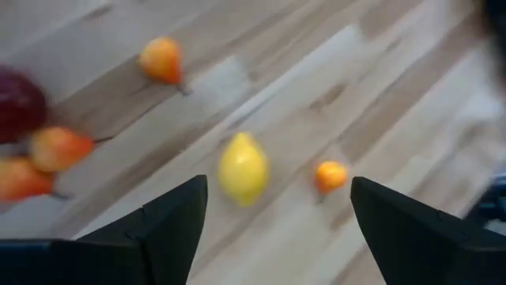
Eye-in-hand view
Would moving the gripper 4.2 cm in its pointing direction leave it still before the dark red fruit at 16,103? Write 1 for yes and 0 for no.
1

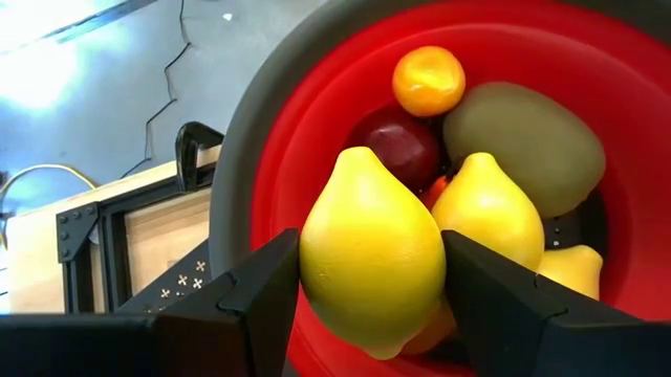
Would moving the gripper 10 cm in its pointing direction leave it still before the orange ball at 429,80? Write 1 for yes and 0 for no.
0

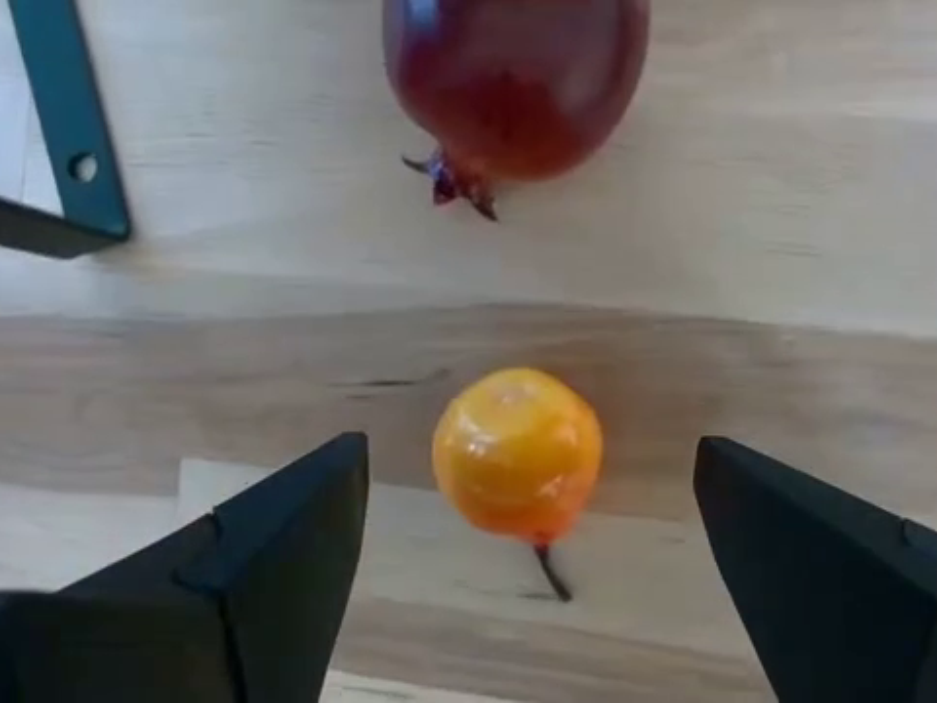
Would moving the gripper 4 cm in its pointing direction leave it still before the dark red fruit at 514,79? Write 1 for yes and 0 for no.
0

